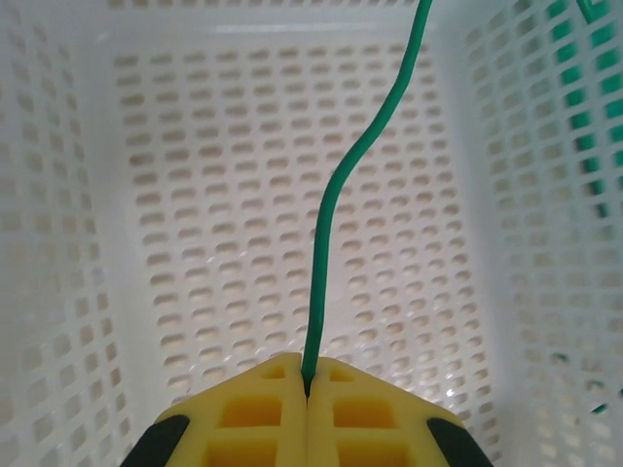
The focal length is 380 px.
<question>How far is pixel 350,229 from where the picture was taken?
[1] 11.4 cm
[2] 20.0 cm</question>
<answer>[2] 20.0 cm</answer>
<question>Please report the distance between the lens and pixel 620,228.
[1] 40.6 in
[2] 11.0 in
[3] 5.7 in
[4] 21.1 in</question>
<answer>[3] 5.7 in</answer>
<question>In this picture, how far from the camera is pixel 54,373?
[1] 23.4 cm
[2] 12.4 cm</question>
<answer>[2] 12.4 cm</answer>
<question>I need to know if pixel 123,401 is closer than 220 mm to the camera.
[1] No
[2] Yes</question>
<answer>[2] Yes</answer>
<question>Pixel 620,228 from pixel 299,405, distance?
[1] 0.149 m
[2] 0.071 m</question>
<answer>[1] 0.149 m</answer>
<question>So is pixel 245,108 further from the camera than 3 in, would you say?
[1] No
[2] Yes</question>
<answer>[2] Yes</answer>
